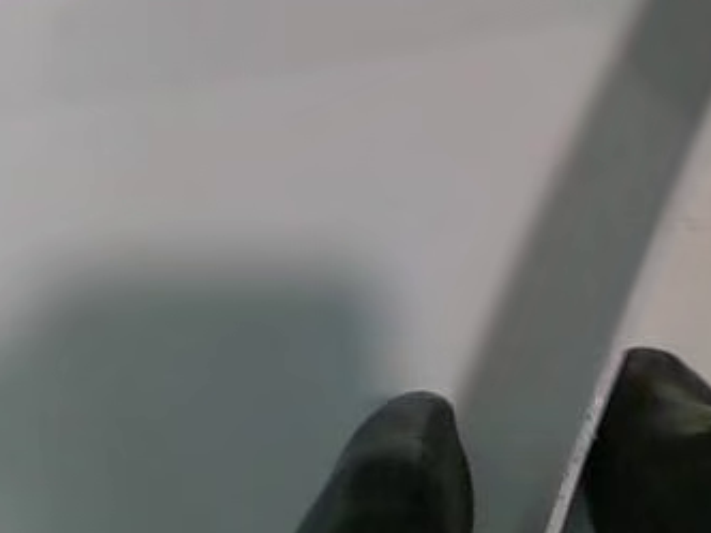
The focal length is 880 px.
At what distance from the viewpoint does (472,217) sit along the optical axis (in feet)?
0.432

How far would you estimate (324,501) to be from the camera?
0.076 m

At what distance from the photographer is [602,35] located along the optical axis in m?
0.136

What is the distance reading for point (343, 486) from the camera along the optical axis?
0.075 metres

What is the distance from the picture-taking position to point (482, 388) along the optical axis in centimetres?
11.9

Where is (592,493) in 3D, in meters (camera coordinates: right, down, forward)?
(0.023, 0.022, 0.082)

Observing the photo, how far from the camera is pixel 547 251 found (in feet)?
0.406

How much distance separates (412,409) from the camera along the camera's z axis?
84mm

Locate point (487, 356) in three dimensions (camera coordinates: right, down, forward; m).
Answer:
(0.019, 0.013, 0.121)

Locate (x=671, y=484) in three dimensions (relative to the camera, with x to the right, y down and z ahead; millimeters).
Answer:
(26, 18, 70)

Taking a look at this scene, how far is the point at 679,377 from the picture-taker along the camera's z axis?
3.30 inches

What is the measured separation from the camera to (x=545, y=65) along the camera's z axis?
0.138 meters
